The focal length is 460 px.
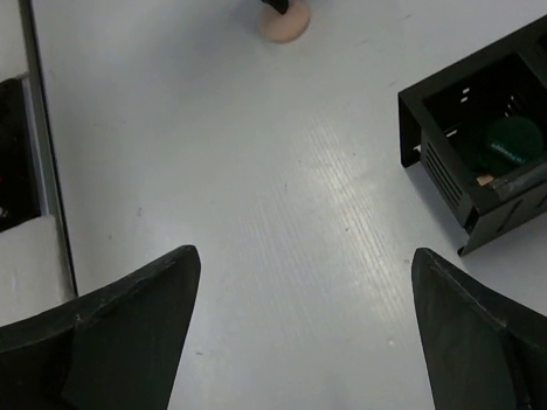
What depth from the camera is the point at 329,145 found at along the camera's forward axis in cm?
46.5

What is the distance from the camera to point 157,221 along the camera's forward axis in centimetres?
49.3

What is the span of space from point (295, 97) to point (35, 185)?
30.8cm

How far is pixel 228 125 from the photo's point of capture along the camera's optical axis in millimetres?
506

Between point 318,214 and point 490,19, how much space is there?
277mm

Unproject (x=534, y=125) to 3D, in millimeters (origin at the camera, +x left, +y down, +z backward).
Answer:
(-196, -60, -324)

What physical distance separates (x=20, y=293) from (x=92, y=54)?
300mm

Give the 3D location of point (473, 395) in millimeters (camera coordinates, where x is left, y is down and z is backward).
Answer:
(-40, 38, -88)

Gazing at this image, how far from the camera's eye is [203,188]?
0.490 meters

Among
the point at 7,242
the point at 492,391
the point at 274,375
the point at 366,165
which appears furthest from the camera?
the point at 7,242

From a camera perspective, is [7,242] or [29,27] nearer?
[7,242]

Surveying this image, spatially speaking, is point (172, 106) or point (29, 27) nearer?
point (172, 106)

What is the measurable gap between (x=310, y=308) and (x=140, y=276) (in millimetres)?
316

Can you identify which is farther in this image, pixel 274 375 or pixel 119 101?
pixel 119 101

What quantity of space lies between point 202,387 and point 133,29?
1.430 feet

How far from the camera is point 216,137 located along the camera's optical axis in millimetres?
506

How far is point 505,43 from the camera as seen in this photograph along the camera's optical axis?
30.9 centimetres

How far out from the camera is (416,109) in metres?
0.311

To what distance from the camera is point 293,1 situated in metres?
0.530

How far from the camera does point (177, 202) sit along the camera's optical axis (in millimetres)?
493

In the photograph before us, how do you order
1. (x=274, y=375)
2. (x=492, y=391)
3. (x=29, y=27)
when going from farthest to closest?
(x=29, y=27)
(x=274, y=375)
(x=492, y=391)

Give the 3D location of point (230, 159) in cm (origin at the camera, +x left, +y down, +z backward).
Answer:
(4.4, -4.8, -49.2)

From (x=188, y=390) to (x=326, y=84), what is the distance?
0.332 m
